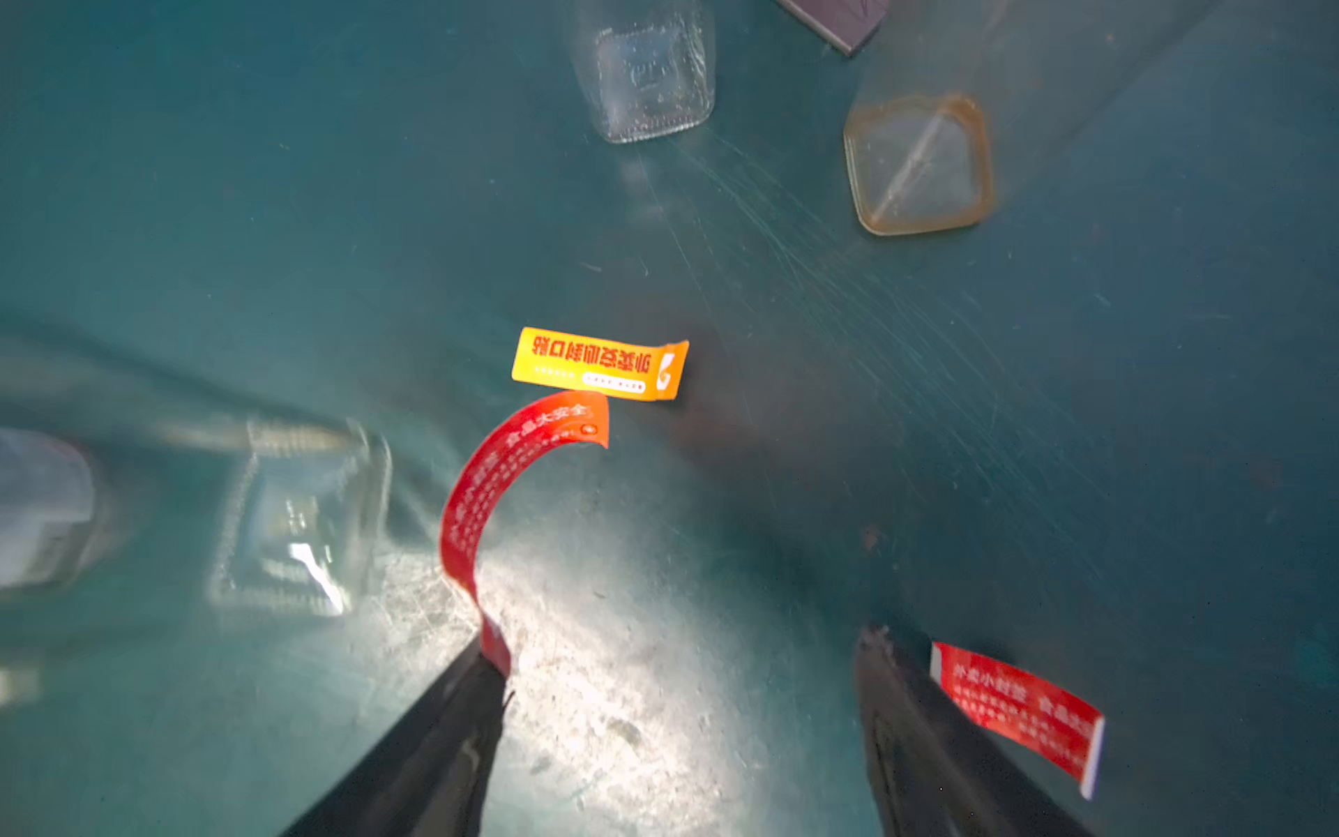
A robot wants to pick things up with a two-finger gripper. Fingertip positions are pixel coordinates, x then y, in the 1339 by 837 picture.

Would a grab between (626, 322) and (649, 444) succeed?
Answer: No

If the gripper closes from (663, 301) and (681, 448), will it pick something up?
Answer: Yes

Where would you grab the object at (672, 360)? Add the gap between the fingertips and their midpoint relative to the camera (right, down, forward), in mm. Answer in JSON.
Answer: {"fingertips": [[629, 368], [714, 370]], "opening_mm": 34, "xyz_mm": [1, -10, 187]}

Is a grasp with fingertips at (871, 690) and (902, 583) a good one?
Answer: No

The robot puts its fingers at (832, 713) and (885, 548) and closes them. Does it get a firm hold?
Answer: No

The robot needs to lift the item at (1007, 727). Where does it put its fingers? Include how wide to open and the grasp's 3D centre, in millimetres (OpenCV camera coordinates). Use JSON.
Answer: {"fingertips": [[943, 686], [1112, 716]], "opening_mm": 53, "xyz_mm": [119, 95, 156]}

